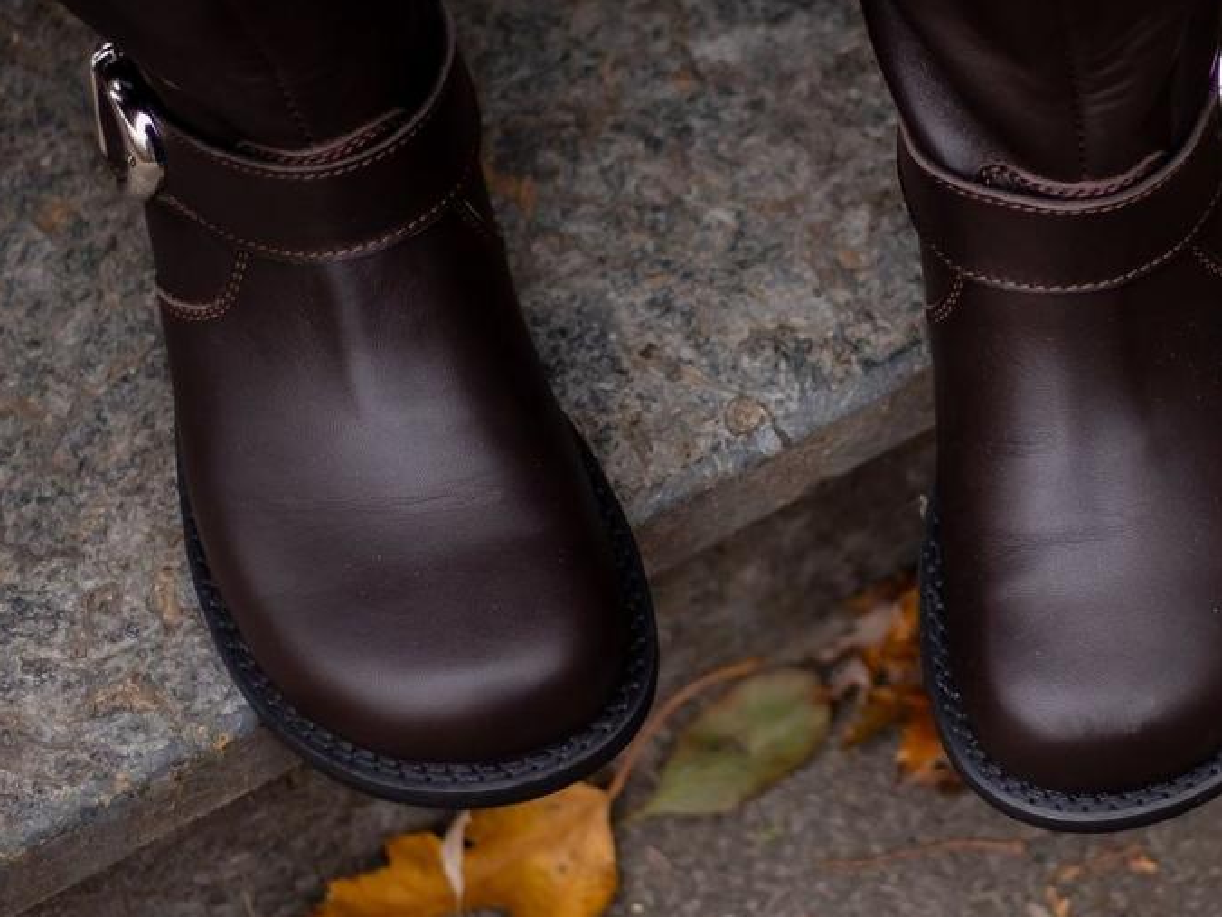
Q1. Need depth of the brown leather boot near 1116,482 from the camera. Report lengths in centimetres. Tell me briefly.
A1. The brown leather boot near 1116,482 appears at a camera distance of 79.2 centimetres.

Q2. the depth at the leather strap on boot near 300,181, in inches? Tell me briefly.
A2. The range from the camera to the leather strap on boot near 300,181 is 29.8 inches.

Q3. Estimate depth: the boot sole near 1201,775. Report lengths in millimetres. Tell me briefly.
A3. The camera sees the boot sole near 1201,775 at a depth of 814 millimetres.

